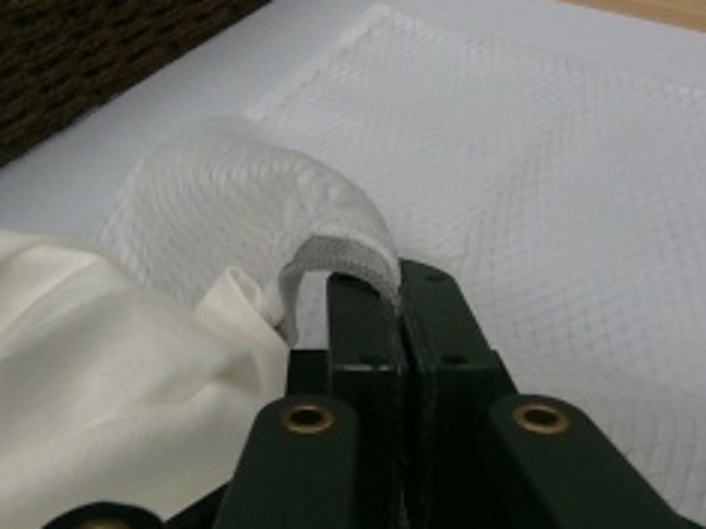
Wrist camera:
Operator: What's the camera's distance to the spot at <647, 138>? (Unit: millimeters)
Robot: Roughly 287 millimeters.
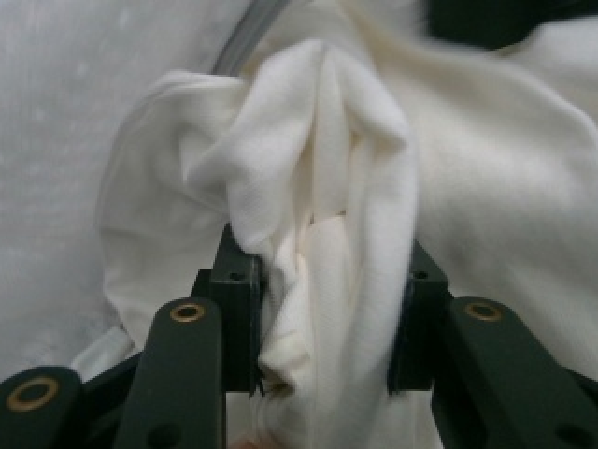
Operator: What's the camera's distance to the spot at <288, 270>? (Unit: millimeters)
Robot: Roughly 91 millimeters.
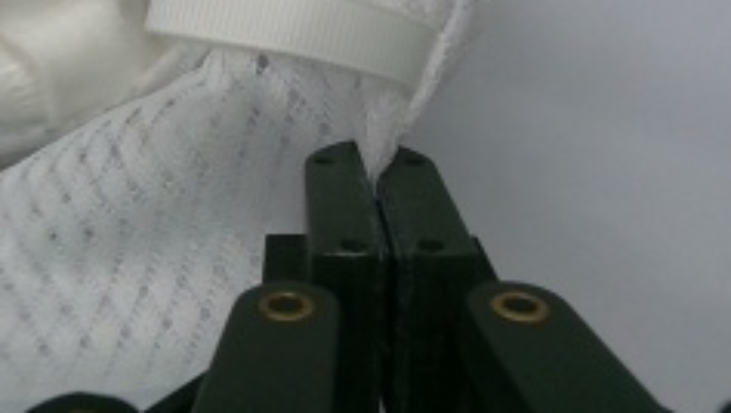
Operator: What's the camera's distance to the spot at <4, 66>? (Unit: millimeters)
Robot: Roughly 154 millimeters.
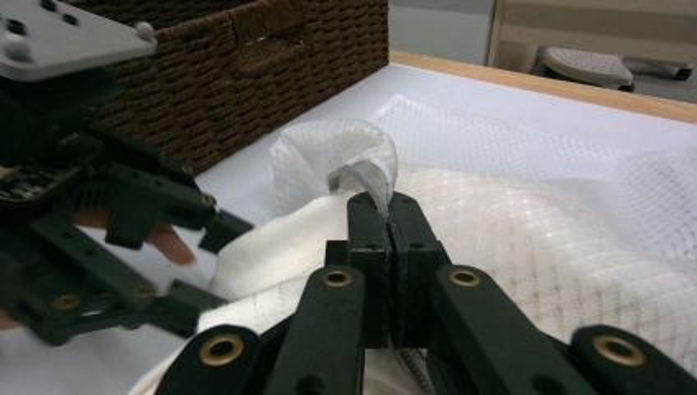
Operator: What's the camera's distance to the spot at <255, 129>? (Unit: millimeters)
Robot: Roughly 356 millimeters.
